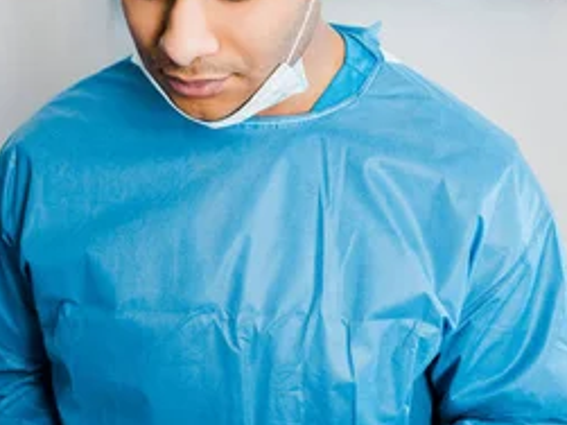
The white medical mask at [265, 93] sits 80 cm from the camera.
